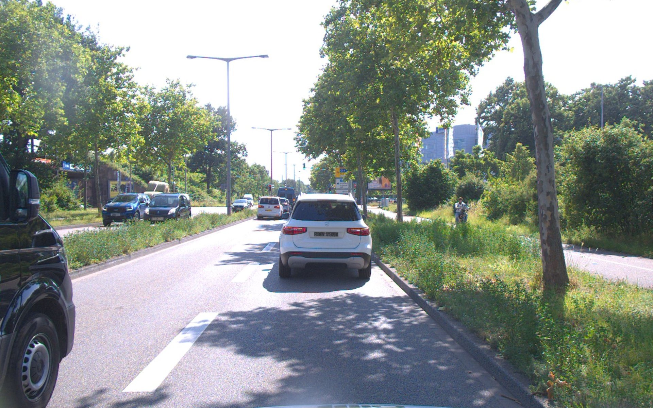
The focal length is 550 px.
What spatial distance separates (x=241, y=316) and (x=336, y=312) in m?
1.30

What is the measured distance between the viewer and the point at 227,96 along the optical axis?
3506 cm

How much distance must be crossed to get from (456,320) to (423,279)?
2306mm

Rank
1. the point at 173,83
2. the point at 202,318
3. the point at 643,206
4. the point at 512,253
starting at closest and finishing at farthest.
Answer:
the point at 202,318 → the point at 512,253 → the point at 643,206 → the point at 173,83

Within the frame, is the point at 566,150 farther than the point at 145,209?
No

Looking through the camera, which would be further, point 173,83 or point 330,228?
point 173,83

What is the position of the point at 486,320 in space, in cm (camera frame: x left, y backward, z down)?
(-167, -591, 123)

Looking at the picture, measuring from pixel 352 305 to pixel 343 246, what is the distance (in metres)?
2.22

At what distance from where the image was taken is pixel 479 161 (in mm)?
63360

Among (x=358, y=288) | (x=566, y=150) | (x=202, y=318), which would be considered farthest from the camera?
(x=566, y=150)

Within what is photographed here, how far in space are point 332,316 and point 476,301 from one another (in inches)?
73.8

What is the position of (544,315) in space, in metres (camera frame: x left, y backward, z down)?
(-2.26, -5.85, 1.17)

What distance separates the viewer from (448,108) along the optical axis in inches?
929

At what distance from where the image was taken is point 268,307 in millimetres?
7885

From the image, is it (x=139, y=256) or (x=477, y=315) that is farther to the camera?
(x=139, y=256)

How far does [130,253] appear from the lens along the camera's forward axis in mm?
13409

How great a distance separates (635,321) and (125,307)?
6507 mm

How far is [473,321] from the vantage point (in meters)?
6.11

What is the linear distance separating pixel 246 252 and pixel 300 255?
6.09 m

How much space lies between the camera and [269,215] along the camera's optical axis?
1552 inches

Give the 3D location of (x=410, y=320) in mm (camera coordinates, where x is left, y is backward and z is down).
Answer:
(-1015, -7058, 1471)

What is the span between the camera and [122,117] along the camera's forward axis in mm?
36821

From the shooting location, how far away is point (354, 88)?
2063 cm
